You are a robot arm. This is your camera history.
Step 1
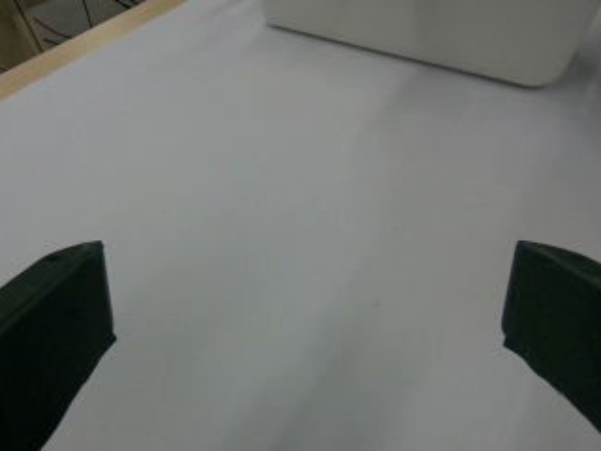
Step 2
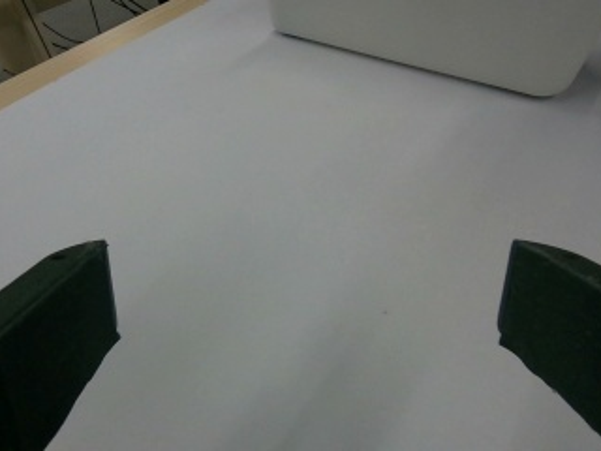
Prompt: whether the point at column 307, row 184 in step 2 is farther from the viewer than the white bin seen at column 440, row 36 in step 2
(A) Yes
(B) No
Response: B

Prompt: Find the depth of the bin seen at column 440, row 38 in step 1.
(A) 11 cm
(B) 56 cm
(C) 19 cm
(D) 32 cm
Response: D

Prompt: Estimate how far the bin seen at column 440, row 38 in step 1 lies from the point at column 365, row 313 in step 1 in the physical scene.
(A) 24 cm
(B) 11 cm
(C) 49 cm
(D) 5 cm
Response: A

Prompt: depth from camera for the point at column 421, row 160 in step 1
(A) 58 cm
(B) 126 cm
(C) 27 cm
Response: C

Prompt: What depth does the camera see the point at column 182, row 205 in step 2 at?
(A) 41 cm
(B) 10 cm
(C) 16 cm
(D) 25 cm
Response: D

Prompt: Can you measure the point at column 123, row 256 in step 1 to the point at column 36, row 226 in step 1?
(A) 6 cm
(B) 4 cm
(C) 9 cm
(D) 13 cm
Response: A

